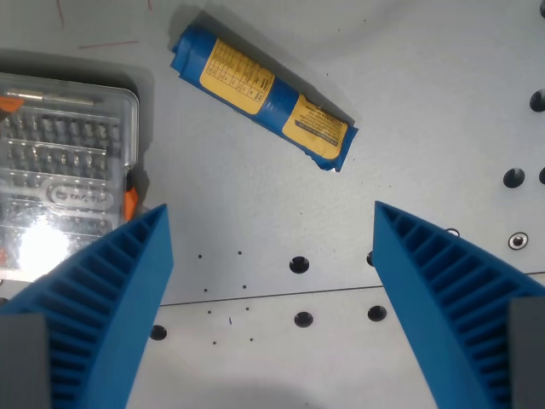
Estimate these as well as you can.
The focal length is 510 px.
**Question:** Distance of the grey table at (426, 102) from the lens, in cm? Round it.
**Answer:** It's roughly 41 centimeters from the lens.

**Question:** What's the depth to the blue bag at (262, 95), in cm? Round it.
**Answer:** That's 37 centimeters.

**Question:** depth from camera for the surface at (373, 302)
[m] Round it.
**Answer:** It's about 0.48 meters away.

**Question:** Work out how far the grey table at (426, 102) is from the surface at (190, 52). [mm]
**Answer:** 185 millimeters or so.

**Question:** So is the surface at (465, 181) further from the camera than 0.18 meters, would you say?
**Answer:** yes

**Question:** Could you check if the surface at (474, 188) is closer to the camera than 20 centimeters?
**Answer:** no

